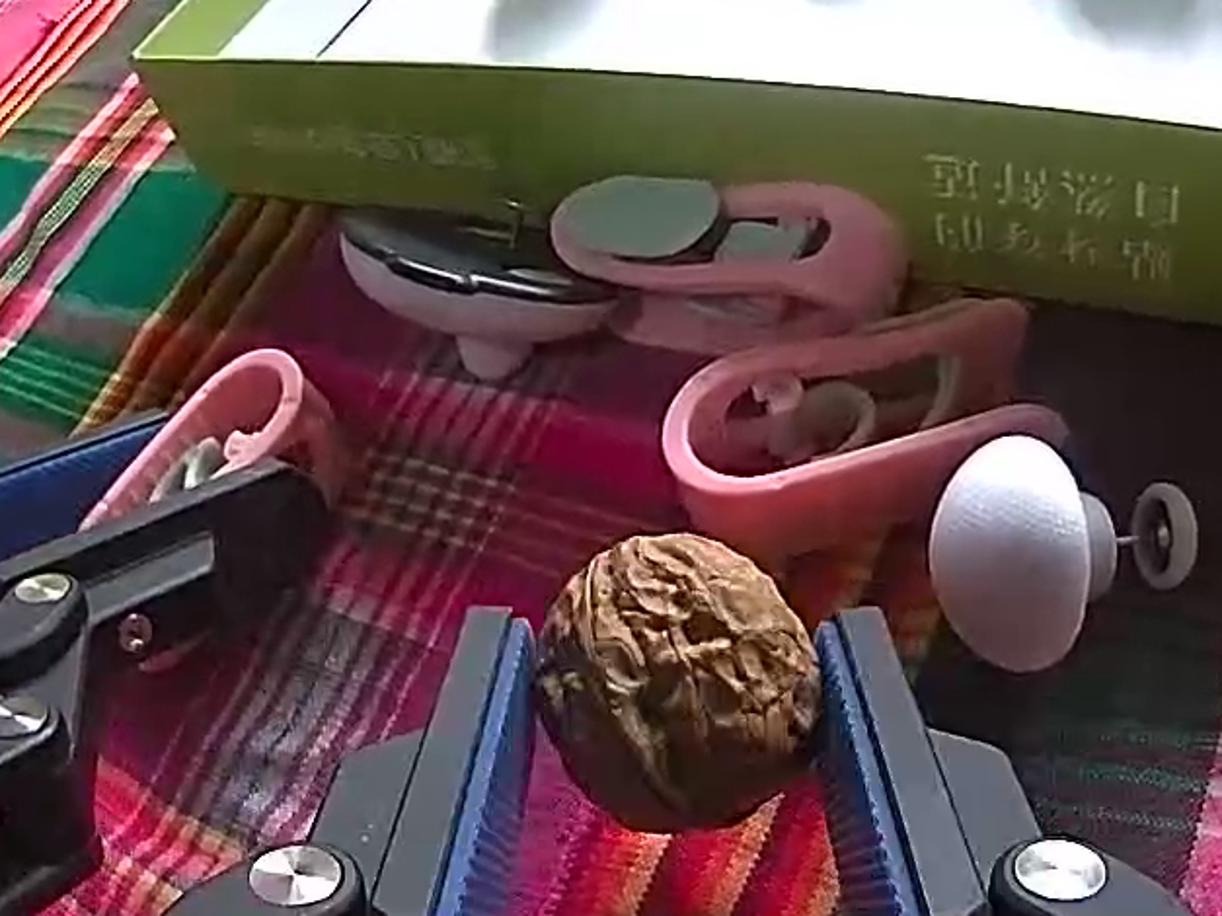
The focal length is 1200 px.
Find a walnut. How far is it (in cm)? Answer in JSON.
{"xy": [681, 706], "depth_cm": 10.6}
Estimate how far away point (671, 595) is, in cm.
11.2
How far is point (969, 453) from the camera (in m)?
0.136
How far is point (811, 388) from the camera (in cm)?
14.9
